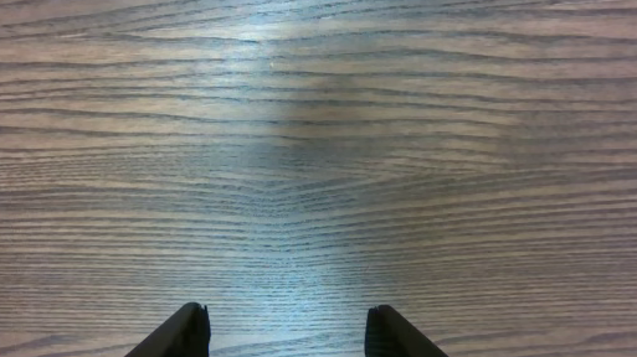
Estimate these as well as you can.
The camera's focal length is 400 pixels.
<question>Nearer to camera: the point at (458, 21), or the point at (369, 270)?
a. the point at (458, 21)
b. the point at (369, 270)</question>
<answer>a.</answer>
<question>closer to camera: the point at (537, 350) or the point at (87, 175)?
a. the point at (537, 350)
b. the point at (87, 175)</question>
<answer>b.</answer>
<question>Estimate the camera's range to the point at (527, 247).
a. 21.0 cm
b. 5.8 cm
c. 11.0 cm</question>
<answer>a.</answer>
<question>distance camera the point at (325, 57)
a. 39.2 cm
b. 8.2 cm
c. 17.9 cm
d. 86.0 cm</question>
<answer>c.</answer>
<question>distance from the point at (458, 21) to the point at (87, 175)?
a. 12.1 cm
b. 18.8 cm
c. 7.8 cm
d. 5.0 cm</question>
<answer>b.</answer>
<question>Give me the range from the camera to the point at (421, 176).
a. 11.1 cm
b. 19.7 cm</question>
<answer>b.</answer>
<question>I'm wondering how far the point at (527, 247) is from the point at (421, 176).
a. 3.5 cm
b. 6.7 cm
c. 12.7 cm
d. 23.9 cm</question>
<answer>b.</answer>
